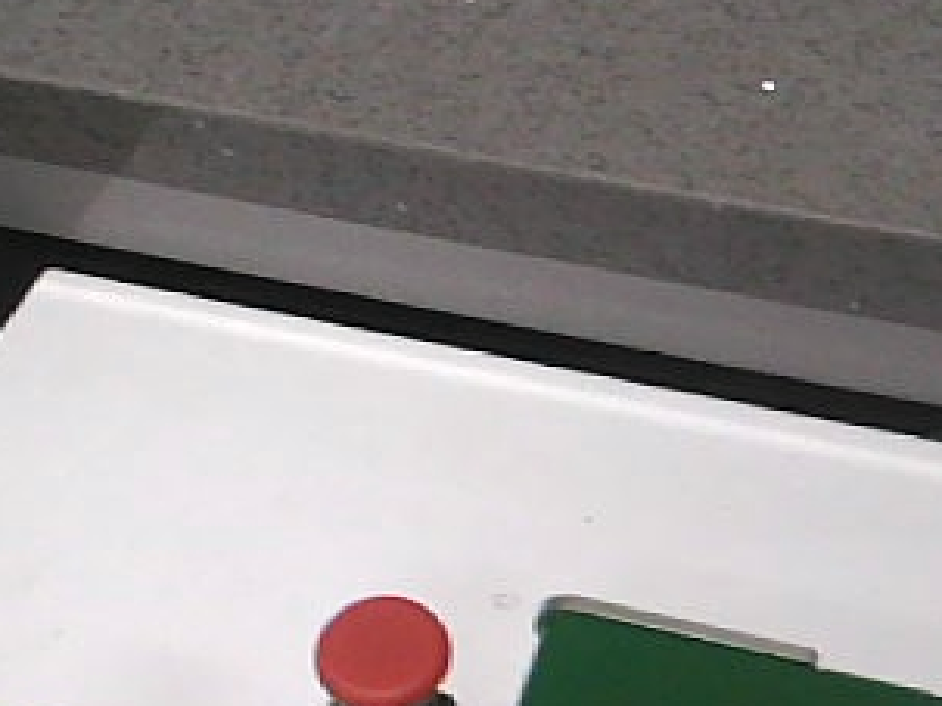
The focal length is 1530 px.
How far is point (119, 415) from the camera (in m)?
0.583
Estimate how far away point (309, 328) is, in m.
0.615
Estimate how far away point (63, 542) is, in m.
0.543
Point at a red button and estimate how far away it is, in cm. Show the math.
Pixel: (383, 651)
Edges: (318, 656), (449, 656)
Size in pixels = 449 − 318 = 131 px
Real size ≈ 3.6 cm
Depth = focal length × real size / size in pixels = 1530 × 3.6 / 131 = 42.0 cm
